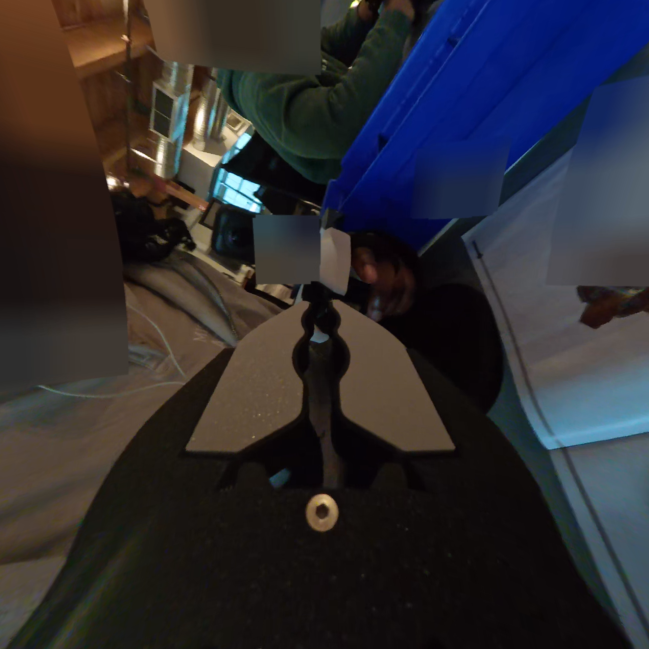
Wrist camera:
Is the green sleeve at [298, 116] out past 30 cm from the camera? yes
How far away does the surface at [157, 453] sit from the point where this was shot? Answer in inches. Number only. 2.5
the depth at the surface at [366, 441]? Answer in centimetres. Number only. 6.6
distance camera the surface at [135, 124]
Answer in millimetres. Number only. 4376
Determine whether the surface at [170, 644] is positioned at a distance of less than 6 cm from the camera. yes
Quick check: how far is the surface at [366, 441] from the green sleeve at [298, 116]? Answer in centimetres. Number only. 84.2
